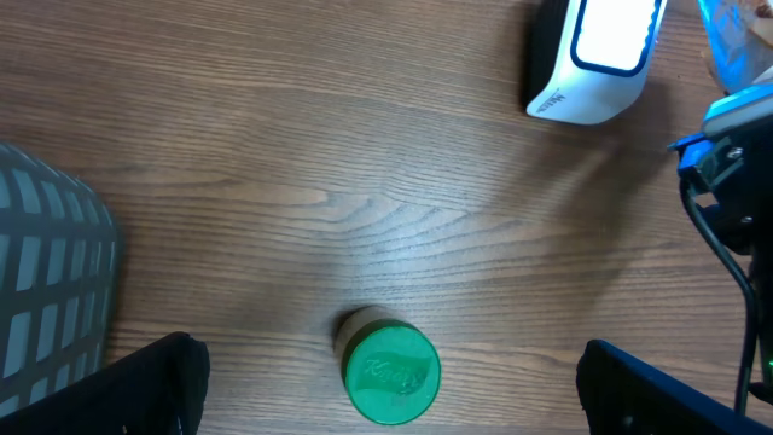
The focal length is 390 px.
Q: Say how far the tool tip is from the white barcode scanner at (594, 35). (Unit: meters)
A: 0.343 m
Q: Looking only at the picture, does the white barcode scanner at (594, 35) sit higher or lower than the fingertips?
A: higher
